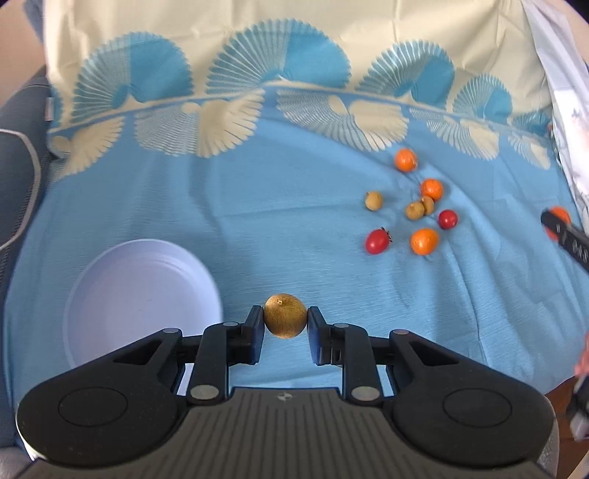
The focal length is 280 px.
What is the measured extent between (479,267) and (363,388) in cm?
36.4

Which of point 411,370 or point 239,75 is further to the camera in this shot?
point 239,75

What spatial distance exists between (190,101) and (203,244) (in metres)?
0.30

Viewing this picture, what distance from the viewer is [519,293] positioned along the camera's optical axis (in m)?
0.30

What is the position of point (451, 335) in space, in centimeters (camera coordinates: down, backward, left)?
(10.6, -27.5, -19.7)

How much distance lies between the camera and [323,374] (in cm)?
25.2

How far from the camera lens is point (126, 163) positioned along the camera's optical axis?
37.7 cm

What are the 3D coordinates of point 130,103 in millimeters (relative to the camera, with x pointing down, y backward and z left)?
(-275, -411, 303)

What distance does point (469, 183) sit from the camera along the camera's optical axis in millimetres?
408

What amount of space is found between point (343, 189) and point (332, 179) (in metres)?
0.02

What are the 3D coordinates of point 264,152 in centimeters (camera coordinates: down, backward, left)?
(-14.4, -39.9, 3.6)

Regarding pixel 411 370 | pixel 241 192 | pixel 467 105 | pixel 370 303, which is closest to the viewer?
pixel 411 370

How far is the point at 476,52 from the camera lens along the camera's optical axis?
1.296 ft

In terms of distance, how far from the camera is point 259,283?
30.1 cm

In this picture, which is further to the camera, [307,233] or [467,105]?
[467,105]

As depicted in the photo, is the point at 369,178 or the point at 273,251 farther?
the point at 369,178

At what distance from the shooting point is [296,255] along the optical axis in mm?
321

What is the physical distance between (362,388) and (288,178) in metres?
0.34

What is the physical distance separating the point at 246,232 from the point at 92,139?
0.38 m

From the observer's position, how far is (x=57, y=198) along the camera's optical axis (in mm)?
335

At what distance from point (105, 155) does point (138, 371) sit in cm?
47.2

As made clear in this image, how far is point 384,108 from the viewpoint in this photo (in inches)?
18.65

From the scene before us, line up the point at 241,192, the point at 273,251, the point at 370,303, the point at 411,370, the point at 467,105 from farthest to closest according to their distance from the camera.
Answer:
the point at 467,105
the point at 241,192
the point at 273,251
the point at 370,303
the point at 411,370
